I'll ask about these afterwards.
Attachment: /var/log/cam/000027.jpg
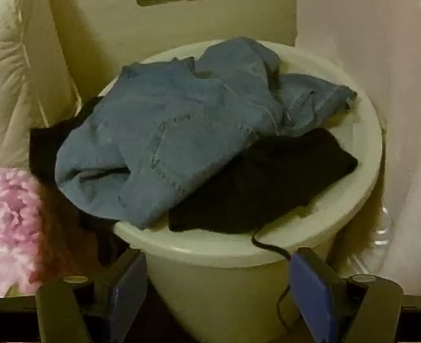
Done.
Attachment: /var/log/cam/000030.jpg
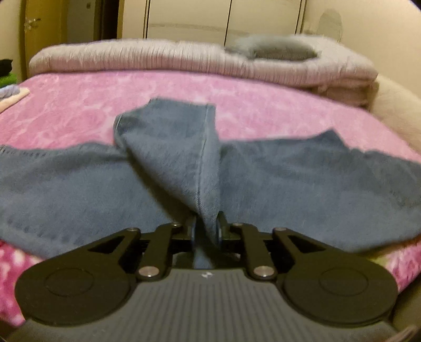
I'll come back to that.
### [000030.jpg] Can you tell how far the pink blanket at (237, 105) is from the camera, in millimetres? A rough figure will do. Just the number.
505

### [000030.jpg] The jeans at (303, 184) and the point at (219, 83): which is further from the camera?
point at (219, 83)

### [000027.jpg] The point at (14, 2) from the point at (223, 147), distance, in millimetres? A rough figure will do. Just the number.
449

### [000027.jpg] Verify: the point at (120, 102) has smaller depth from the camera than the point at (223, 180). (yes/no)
No.

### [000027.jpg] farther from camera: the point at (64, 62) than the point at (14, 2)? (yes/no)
Yes.

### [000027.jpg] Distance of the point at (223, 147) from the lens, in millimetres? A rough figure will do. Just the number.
622

